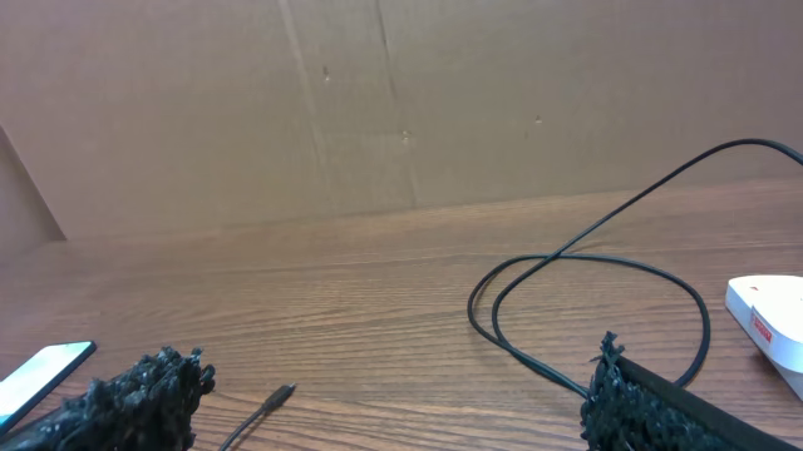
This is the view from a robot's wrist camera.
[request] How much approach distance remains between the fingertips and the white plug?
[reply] 18.4 cm
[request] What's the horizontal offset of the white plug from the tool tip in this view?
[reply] right: 27.6 cm
